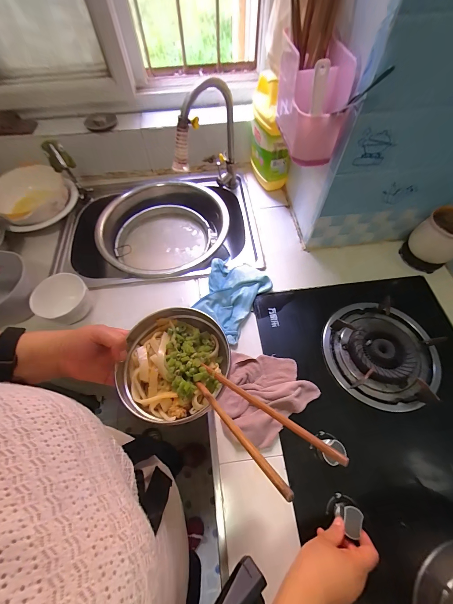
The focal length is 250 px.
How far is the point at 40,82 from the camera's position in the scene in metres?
0.606

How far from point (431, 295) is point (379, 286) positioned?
0.341 ft

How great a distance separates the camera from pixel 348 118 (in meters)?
0.384

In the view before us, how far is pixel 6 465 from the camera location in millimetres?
162

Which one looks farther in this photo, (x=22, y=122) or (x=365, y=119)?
(x=22, y=122)

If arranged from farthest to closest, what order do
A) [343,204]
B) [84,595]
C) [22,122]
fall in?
[22,122] → [343,204] → [84,595]

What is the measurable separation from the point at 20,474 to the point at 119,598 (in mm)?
95

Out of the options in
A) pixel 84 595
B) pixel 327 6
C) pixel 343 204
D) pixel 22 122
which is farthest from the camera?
pixel 22 122

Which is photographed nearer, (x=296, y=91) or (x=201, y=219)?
(x=296, y=91)

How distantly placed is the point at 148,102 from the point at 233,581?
995 mm

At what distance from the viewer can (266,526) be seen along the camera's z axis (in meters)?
0.391

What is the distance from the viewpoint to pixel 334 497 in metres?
0.397

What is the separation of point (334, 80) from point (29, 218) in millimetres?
676

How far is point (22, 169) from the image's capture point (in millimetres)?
626

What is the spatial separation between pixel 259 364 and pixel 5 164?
79.7 centimetres

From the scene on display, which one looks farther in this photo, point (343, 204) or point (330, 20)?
point (343, 204)

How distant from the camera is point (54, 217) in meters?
0.607

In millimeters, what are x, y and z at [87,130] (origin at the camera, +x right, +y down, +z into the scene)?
(-348, -428, 636)

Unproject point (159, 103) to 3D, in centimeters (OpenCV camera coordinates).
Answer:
(-18.8, -55.2, 70.8)

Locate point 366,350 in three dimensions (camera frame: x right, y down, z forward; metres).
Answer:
(0.273, 0.094, 0.495)

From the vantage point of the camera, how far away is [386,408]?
0.449 m

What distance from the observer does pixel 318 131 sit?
39.9cm

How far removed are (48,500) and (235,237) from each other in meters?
0.716
